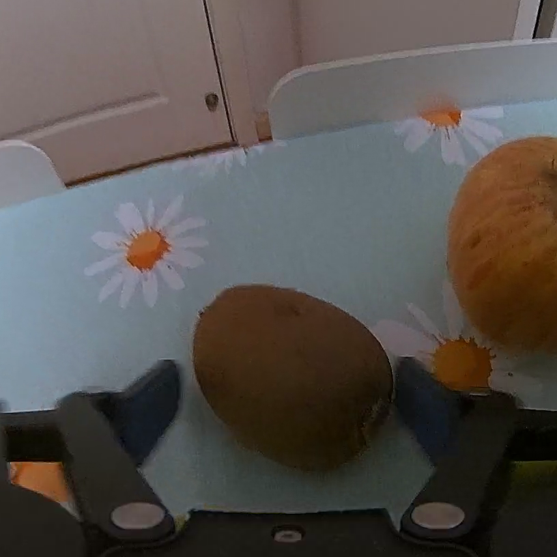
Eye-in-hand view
Query: For this image, determine the depth of the kiwi.
a: 6.4 cm
b: 12.9 cm
c: 18.4 cm
d: 9.1 cm
Result: b
Query: How wide does the hand have to open to take the kiwi?
a: 5.9 cm
b: 10.9 cm
Result: a
